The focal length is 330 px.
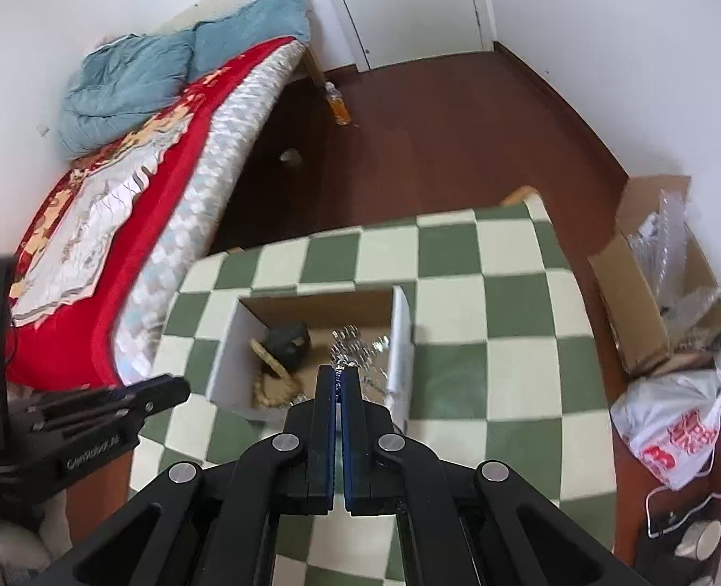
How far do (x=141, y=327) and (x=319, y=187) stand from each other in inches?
36.79

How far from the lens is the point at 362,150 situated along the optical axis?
4.315 ft

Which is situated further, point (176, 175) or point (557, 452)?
point (176, 175)

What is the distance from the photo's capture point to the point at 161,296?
1.682 ft

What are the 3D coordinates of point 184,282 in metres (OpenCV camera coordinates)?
(-0.293, -0.018, 0.502)

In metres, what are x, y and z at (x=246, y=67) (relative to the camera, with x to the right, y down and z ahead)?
(-0.447, -0.917, 1.068)

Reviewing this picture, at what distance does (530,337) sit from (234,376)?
30.9cm

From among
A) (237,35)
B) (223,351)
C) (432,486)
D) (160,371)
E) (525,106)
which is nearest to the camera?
(432,486)

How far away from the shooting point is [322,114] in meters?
1.626

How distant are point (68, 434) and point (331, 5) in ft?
7.401

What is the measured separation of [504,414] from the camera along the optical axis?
27.4 centimetres

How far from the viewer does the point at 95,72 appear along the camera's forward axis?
1168 mm

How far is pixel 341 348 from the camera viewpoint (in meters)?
0.355

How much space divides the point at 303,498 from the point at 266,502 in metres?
0.011

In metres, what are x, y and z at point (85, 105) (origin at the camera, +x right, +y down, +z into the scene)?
(-1.580, -1.105, 1.201)

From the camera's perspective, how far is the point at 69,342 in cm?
44.8

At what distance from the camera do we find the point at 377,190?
1147mm

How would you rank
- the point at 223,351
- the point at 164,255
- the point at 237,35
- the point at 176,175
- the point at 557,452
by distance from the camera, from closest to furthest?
the point at 557,452 < the point at 223,351 < the point at 164,255 < the point at 176,175 < the point at 237,35

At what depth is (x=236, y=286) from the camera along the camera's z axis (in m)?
0.457

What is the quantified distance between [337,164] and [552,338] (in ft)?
3.914

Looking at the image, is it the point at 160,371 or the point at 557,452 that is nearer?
the point at 557,452

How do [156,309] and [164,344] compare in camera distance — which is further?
[156,309]

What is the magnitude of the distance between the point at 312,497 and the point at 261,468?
14mm
